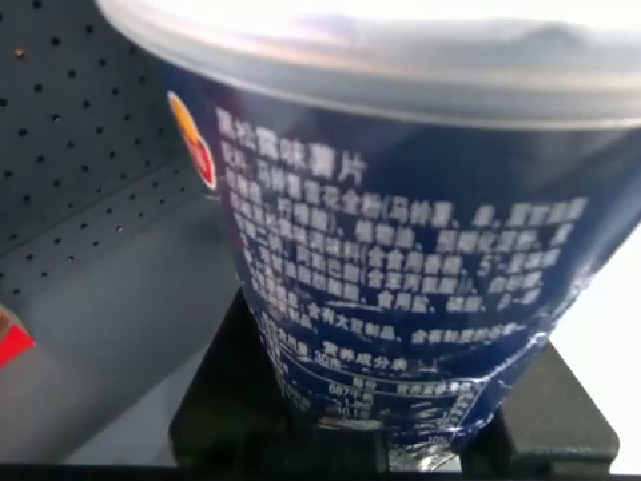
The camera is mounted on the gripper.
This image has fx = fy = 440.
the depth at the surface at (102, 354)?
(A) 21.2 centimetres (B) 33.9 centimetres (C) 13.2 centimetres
B
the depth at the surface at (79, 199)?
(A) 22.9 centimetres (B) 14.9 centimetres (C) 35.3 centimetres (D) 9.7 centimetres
C
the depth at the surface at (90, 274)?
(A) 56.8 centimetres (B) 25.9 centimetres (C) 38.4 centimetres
C
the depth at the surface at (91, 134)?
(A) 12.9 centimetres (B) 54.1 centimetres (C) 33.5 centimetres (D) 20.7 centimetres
C
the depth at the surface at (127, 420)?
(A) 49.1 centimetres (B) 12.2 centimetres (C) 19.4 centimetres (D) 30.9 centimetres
D
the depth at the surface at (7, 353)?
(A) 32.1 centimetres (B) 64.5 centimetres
A
